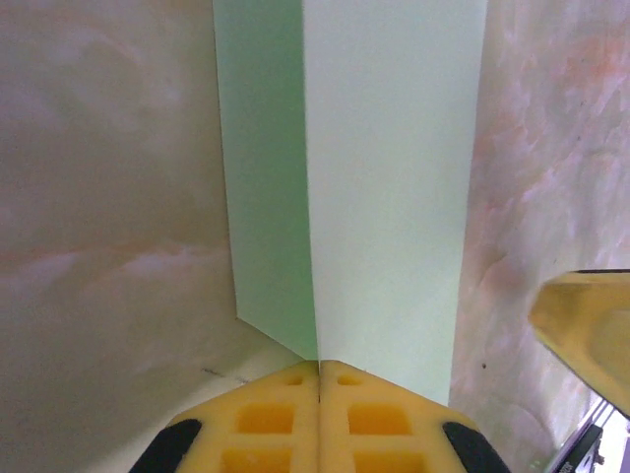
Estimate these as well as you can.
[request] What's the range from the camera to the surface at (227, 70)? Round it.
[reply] 8 centimeters
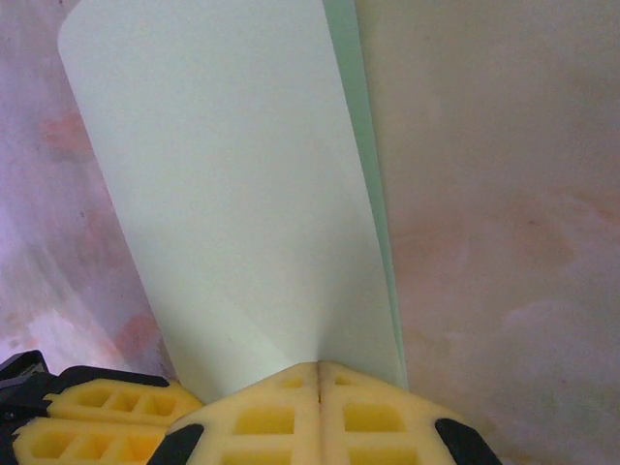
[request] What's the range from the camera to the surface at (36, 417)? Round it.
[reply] 12 centimeters
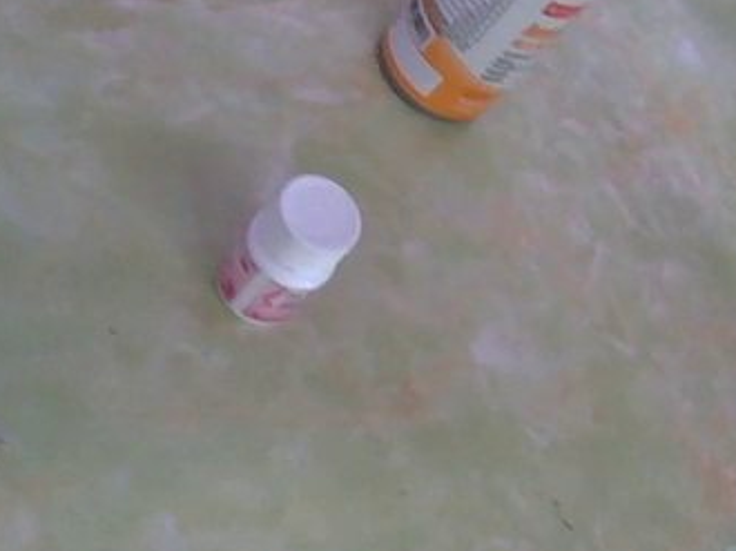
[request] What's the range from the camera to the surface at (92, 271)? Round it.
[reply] 27 centimeters
